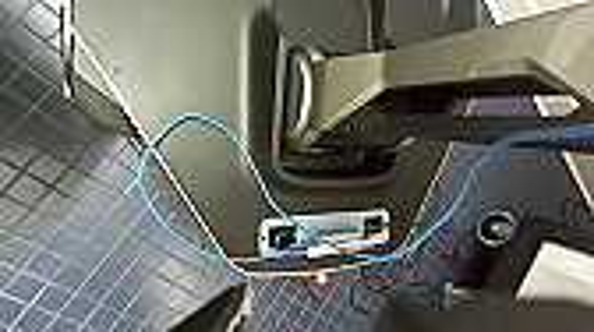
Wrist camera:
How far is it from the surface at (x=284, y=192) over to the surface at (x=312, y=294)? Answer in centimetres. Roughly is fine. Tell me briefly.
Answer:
Around 57 centimeters.
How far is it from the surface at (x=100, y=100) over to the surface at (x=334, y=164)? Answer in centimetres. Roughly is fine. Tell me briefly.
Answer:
Around 34 centimeters.
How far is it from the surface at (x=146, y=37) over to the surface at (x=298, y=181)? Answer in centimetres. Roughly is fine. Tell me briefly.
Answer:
Around 25 centimeters.
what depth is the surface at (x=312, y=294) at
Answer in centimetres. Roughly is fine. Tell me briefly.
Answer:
The depth is 91 centimeters.
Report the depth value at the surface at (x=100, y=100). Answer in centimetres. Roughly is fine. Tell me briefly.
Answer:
Looks like 38 centimeters.
